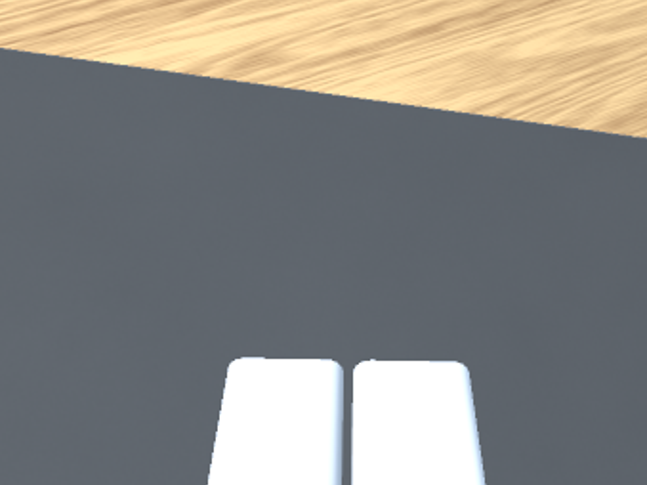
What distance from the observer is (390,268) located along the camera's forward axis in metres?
0.180

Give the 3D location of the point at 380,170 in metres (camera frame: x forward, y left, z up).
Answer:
(0.187, -0.012, 0.014)

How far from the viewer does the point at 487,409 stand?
17.2cm

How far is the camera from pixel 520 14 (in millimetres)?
335

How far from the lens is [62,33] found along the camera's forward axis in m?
0.299

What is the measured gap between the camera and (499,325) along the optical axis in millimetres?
179

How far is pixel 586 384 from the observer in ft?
0.582

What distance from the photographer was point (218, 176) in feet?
0.592

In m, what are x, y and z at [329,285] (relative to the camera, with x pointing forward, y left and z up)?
(0.176, -0.001, -0.008)

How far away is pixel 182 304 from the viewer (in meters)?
0.169

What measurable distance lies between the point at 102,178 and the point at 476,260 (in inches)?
2.91
